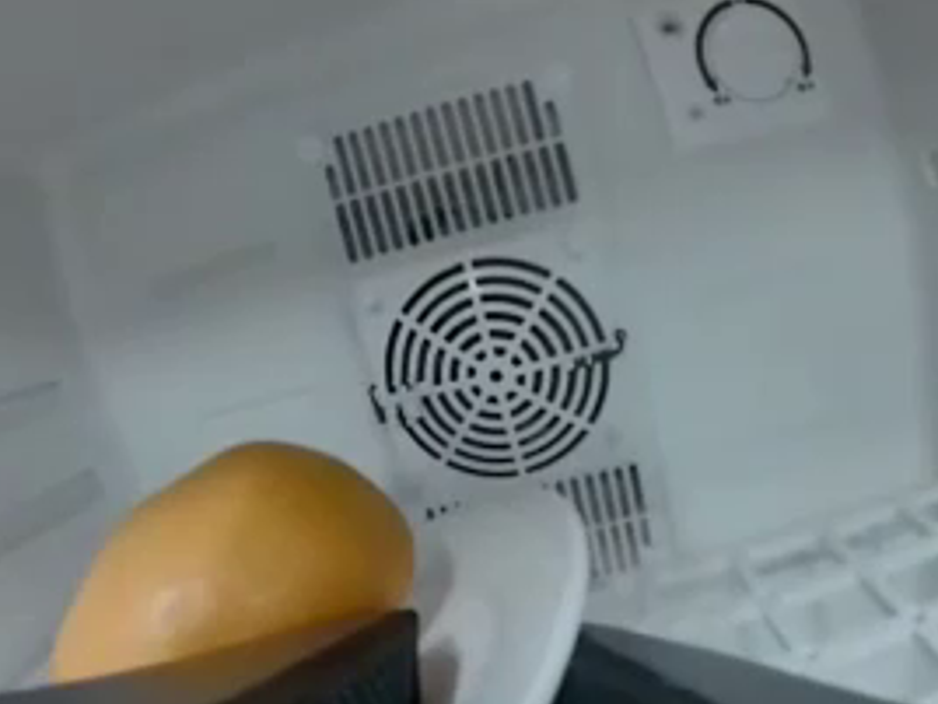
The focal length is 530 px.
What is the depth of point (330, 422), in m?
0.198
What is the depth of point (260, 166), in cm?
18.3
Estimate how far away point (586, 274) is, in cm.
18.0
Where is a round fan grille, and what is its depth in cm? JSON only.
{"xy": [495, 362], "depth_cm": 18.5}
